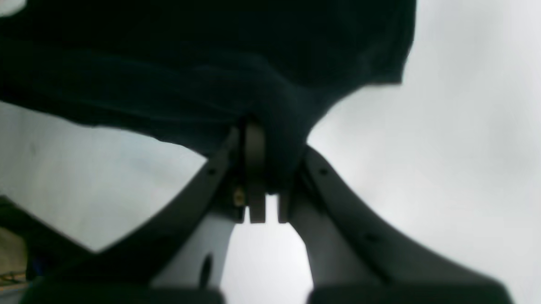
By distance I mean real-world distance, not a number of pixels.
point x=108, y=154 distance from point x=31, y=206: 17.3 centimetres
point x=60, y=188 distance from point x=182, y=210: 42.2 centimetres
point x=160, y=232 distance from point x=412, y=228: 25.5 centimetres
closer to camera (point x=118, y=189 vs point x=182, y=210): point x=182, y=210
